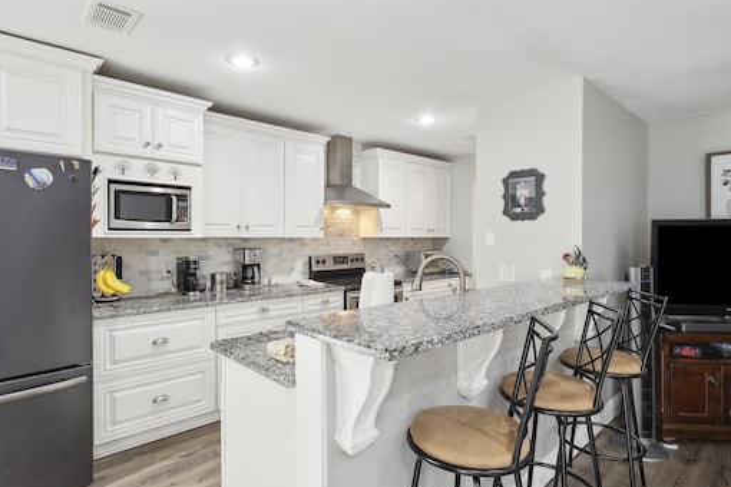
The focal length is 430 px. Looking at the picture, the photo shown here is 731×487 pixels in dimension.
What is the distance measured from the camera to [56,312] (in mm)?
2118

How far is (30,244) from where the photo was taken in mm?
2035

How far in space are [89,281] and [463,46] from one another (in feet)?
7.85

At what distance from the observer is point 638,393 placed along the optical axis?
3076 mm

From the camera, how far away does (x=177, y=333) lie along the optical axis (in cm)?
284

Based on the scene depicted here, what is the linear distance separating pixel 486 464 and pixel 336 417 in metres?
0.44

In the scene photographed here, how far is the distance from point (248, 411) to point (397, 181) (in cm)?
363

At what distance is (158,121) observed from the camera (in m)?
2.90

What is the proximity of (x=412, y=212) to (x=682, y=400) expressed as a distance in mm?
3003

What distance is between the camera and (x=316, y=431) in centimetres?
125

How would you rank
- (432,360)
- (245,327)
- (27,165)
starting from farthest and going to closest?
1. (245,327)
2. (27,165)
3. (432,360)

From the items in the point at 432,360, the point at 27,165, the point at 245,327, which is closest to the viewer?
the point at 432,360

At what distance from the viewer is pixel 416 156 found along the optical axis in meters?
5.09

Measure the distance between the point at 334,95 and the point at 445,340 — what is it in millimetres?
2491

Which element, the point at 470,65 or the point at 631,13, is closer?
the point at 631,13

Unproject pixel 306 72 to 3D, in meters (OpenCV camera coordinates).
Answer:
(-0.38, -1.10, 2.74)

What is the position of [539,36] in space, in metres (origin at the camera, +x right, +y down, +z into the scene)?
(0.92, -1.09, 2.28)

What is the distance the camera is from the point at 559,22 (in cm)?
213

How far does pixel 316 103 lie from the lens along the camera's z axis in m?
3.39

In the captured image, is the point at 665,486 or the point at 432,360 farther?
the point at 665,486

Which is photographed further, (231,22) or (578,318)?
(578,318)

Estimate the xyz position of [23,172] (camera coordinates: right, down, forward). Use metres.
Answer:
(-1.64, -0.34, 2.02)

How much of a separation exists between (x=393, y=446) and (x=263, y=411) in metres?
0.48
